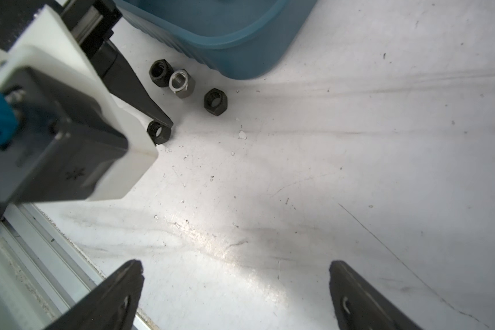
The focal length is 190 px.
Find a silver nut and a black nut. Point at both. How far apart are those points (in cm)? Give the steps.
Silver nut: pixel (182, 83), depth ≈ 20.9 cm
Black nut: pixel (215, 97), depth ≈ 19.4 cm
Gap across the image ≈ 4.2 cm
Depth gap = 20.9 − 19.4 = 1.5 cm
Straight-line distance = √(gap across the image² + depth gap²) = √(4.2² + 1.5²) = 4.5 cm
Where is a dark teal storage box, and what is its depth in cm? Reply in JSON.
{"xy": [205, 22], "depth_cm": 21.7}
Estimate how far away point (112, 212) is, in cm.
21.2
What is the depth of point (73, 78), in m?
0.076
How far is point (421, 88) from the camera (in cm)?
14.6
